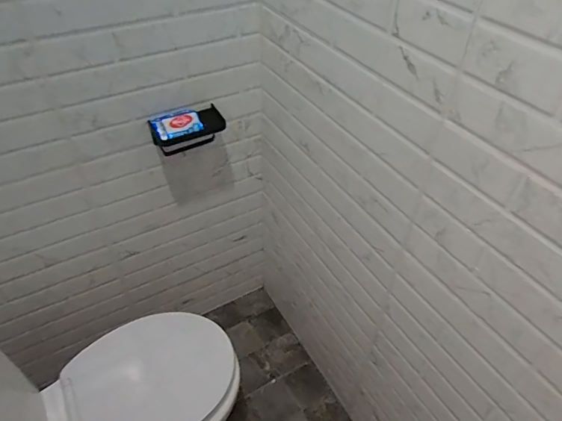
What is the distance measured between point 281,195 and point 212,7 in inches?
27.18

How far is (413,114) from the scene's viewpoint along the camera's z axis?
2.318ft

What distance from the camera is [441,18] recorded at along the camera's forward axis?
59.3 centimetres

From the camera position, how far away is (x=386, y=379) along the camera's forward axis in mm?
1147

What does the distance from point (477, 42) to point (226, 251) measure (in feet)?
3.687

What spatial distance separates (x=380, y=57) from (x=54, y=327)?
1178mm

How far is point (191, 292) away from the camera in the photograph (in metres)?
1.546

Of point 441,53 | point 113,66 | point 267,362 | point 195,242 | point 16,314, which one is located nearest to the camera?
point 441,53

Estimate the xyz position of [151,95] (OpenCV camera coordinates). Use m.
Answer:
(-0.309, -0.275, 1.022)

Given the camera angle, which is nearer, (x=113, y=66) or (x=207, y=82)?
(x=113, y=66)

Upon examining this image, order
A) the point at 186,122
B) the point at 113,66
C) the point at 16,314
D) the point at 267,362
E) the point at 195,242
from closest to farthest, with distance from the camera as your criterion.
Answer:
the point at 113,66 → the point at 186,122 → the point at 16,314 → the point at 195,242 → the point at 267,362

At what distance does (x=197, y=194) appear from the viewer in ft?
4.206

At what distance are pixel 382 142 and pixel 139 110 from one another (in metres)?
0.589

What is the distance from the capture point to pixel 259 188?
1424 mm

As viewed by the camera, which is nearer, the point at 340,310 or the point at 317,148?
the point at 317,148

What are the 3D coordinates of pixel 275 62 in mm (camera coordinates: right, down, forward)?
(-14, -362, 1047)

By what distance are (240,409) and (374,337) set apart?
2.002 ft

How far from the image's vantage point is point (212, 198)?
4.366 feet

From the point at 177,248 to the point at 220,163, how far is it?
32.3 cm

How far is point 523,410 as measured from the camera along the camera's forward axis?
73.3cm

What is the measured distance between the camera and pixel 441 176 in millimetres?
703

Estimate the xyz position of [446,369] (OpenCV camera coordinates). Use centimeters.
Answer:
(34.9, 33.6, 90.5)

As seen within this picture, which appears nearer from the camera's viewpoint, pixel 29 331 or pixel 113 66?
pixel 113 66
